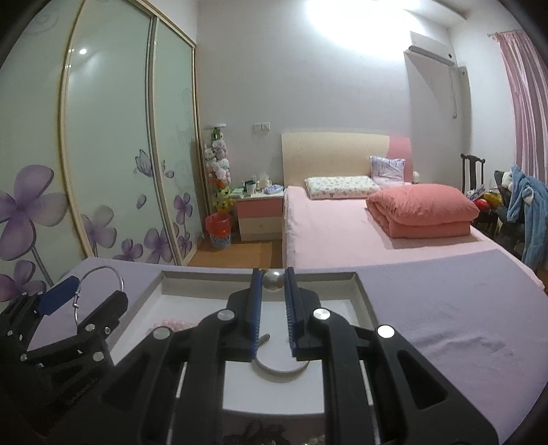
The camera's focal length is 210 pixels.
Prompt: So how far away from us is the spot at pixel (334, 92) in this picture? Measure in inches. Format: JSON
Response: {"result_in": 71.7}

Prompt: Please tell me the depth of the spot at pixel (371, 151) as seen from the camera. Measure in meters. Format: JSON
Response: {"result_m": 1.951}

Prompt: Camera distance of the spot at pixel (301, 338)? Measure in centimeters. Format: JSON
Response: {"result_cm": 6.9}

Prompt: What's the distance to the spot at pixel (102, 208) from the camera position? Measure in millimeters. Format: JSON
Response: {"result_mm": 841}

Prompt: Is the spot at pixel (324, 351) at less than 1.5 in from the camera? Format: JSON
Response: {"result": false}

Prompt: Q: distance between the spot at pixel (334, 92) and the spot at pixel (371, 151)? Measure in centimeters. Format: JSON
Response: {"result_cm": 73.0}

